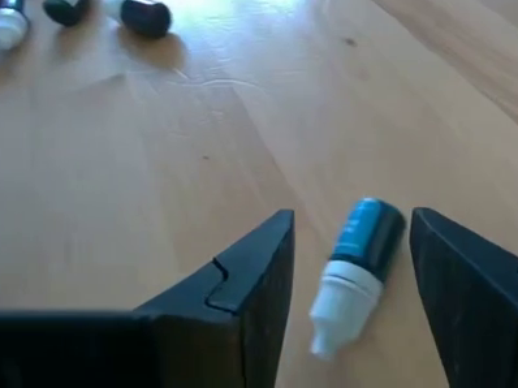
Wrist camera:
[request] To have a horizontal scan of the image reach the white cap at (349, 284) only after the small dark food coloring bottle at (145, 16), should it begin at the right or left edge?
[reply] Left
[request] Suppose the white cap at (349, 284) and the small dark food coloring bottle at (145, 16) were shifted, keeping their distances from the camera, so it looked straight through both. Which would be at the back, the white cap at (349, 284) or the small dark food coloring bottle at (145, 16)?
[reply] The small dark food coloring bottle
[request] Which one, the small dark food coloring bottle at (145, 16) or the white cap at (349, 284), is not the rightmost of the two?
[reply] The small dark food coloring bottle
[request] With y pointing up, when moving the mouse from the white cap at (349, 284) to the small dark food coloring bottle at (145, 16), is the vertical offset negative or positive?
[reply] Positive
